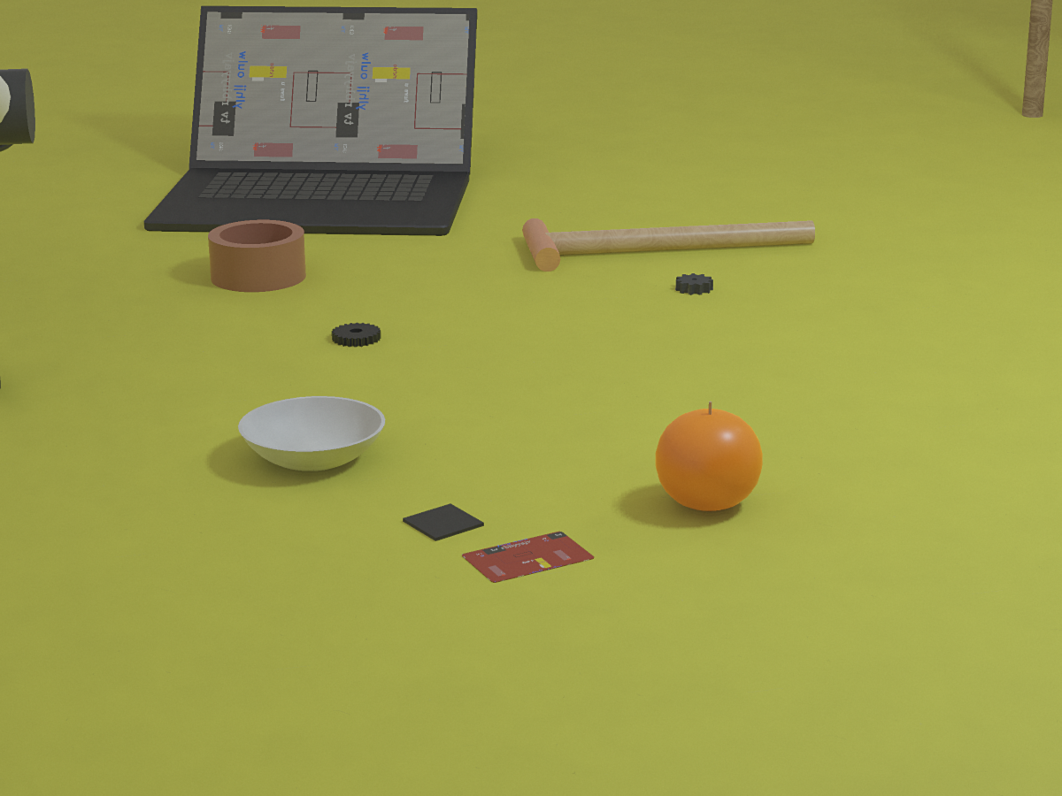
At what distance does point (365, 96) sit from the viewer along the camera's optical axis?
100.28 inches

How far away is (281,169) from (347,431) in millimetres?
854

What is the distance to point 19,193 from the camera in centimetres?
248.6

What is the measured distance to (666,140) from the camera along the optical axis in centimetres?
270.2

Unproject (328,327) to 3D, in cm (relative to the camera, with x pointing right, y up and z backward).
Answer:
(-19.8, 6.9, -202.8)

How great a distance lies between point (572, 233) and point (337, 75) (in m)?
0.484

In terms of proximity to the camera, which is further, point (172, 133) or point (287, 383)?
point (172, 133)

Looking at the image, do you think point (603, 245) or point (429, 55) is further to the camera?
point (429, 55)

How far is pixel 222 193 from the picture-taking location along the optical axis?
2433mm

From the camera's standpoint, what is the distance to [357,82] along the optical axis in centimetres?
255.2

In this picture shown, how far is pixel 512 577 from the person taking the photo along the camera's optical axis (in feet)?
4.963

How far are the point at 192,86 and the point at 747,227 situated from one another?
1.088 metres

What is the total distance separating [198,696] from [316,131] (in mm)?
1298

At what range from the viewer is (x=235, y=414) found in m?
1.817

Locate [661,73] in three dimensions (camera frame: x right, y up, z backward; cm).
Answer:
(19.4, 48.1, -306.8)

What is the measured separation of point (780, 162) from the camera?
2.595m

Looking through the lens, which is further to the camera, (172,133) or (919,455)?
(172,133)
